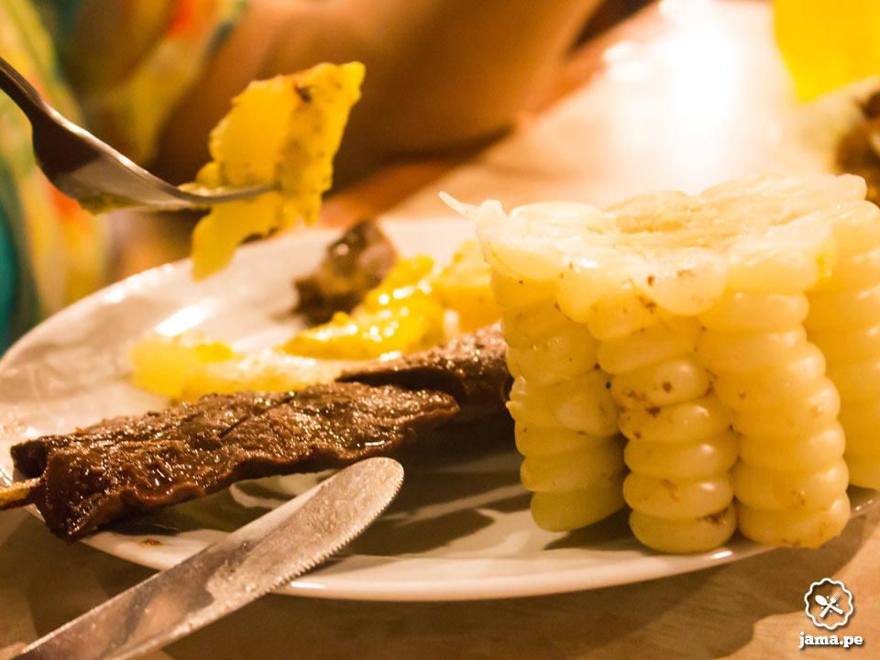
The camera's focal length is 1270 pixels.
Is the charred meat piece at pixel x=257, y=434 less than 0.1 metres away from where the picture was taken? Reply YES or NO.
NO.
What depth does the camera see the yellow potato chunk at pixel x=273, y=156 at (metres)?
0.283 metres.
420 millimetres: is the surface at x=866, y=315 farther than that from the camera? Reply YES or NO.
NO.
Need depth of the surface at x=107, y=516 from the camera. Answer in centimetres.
20.9 centimetres.
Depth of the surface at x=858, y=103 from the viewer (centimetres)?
35.4 centimetres.
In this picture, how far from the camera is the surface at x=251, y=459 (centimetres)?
21.9 centimetres.
